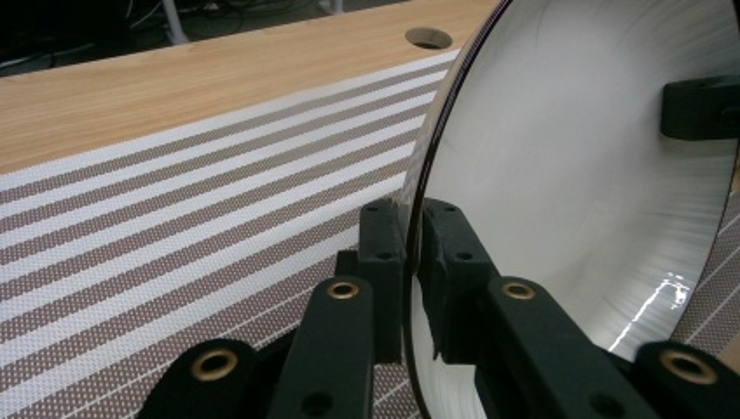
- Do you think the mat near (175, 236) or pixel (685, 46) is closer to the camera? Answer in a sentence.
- Looking at the mat near (175, 236) and pixel (685, 46), what sits nearer the lens is pixel (685, 46).
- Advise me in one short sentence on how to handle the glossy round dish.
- Grip it firmly but gently by the rim and set it down slowly so it doesn't slip or chip.
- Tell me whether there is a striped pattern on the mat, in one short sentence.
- Yes, the mat has a striped pattern.
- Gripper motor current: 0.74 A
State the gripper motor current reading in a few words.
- 0.74 A
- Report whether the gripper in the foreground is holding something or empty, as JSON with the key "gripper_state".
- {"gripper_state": "holding something"}
